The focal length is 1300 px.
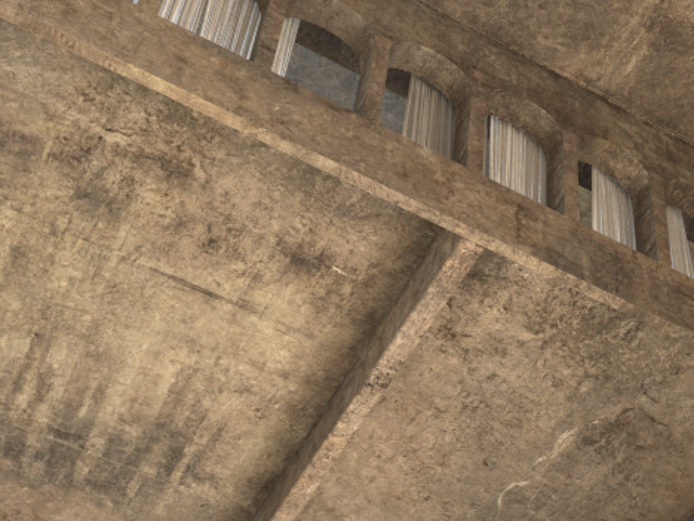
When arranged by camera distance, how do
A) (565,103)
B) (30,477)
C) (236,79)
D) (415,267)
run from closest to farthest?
(236,79) → (415,267) → (565,103) → (30,477)

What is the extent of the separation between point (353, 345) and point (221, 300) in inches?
46.1

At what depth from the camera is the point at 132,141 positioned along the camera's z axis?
10224 millimetres

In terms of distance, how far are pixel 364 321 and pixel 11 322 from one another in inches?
120

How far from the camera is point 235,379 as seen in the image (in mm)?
11592

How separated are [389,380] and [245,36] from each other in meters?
2.89

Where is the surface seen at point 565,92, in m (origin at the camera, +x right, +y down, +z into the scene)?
(1.90, -1.42, 11.83)

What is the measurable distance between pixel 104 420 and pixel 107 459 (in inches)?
20.5

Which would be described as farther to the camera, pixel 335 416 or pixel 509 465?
pixel 509 465

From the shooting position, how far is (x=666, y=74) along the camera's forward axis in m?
11.9

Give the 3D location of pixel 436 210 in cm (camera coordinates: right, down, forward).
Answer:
(65, -35, 962)

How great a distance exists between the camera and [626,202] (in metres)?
11.8

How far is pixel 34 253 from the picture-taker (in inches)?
431

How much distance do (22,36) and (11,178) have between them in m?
1.23

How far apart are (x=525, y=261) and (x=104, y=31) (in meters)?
3.33

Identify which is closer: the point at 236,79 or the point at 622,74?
the point at 236,79

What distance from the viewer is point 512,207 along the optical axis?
10.1 m

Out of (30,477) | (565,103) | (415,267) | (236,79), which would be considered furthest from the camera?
(30,477)

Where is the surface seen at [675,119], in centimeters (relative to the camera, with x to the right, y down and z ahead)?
(295, -123, 1216)

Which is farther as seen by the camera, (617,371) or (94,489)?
(94,489)

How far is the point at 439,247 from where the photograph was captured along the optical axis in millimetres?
10264

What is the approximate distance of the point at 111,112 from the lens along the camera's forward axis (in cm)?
1009

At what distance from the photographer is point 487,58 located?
1158 cm
